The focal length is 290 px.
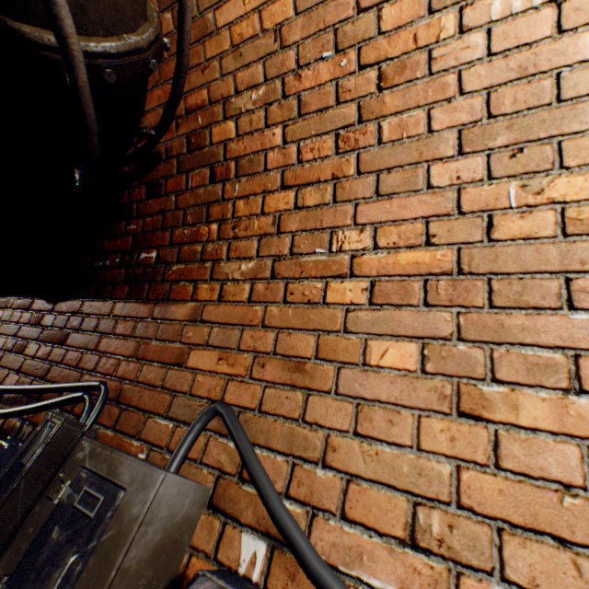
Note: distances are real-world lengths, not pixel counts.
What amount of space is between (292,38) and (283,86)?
0.17m

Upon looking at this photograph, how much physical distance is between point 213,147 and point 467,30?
3.37ft

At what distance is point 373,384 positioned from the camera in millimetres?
822

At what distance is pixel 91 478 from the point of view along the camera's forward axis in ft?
2.59

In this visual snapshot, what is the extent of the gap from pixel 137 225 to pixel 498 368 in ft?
5.67

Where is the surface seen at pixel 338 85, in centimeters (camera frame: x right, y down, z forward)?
(16, -77, 108)

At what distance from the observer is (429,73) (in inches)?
36.8

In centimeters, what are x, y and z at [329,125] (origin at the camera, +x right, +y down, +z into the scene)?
(13, -63, 110)

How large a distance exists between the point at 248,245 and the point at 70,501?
951mm

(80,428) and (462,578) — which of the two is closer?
(462,578)

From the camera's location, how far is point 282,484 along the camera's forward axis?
2.60 ft

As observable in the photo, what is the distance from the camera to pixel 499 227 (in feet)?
2.64

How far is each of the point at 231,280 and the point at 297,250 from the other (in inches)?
12.4

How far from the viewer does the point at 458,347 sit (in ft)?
2.51

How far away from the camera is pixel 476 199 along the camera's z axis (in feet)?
2.77

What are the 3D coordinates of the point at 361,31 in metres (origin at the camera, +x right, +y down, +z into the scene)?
(0.23, -0.92, 1.03)

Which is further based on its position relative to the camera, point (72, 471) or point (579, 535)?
point (72, 471)

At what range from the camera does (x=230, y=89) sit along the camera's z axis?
4.31 ft

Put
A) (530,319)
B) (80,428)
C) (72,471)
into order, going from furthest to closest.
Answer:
(80,428) → (72,471) → (530,319)

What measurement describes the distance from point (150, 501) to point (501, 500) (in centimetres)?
78

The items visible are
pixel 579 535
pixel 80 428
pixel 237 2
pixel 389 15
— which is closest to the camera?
pixel 579 535

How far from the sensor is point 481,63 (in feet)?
2.85

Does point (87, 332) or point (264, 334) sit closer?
point (264, 334)
